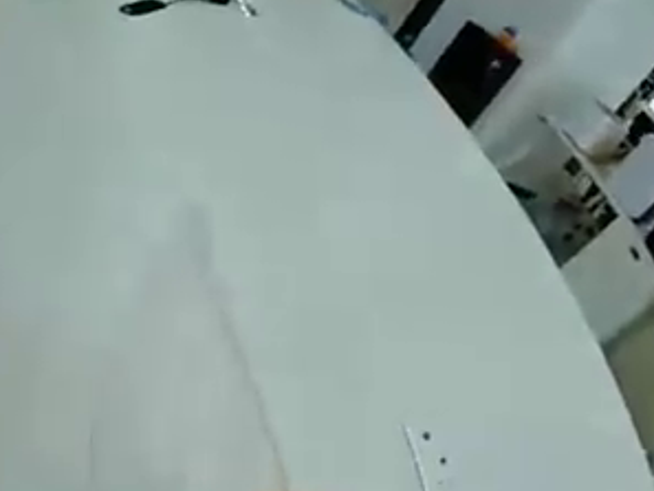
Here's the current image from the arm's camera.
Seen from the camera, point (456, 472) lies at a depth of 45 cm.
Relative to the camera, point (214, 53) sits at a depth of 79 cm.
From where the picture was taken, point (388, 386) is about 49 cm away.
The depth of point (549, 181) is 309 cm.
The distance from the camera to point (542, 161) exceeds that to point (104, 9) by 224 cm.
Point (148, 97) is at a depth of 60 cm.
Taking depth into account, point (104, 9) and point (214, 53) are 24 cm apart.
